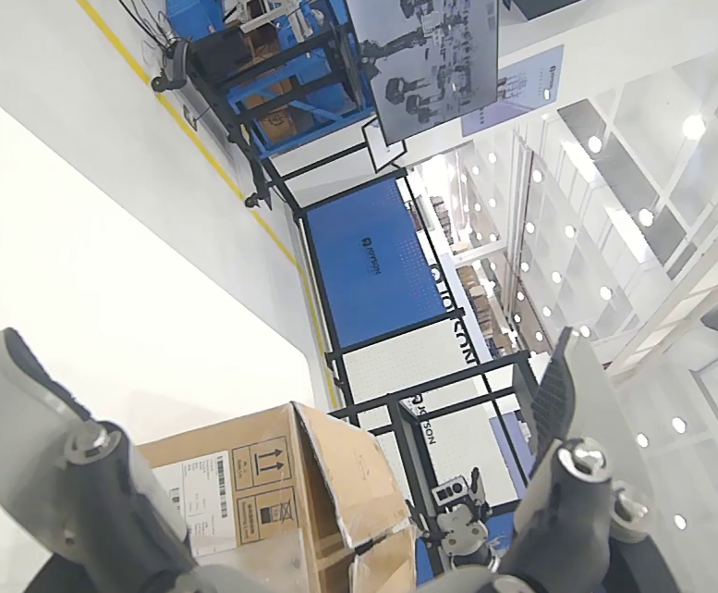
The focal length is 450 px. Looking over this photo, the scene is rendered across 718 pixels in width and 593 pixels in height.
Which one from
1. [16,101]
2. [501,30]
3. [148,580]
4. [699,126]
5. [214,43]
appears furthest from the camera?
[699,126]

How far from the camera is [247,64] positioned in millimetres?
2619

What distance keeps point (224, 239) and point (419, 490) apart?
1864mm

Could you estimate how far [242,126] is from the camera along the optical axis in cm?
304.1

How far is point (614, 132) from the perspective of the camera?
459.7 centimetres

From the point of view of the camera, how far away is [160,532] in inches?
2.74

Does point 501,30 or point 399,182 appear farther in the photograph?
point 399,182

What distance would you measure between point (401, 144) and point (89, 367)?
3461 mm

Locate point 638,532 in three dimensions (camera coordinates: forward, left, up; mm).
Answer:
(74, -48, -41)

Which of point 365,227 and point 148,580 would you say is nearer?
point 148,580

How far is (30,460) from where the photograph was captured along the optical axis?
0.075 meters

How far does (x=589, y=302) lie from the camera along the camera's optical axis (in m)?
5.259

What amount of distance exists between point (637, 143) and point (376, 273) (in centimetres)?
312.6

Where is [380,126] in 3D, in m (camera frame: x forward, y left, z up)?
(2.966, -0.140, 1.125)

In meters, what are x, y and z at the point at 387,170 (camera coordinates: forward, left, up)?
(4.159, -0.265, 1.165)

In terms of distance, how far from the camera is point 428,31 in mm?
2487

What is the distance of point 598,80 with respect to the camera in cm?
390.3

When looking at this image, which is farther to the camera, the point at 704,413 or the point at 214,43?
the point at 704,413

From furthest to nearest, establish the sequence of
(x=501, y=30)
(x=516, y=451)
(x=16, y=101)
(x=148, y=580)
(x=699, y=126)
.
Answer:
(x=699, y=126), (x=501, y=30), (x=516, y=451), (x=16, y=101), (x=148, y=580)

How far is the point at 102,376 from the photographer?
0.375m

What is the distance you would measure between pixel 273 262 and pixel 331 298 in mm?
853

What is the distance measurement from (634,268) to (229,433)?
5.370 meters

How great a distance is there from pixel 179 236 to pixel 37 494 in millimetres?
2056
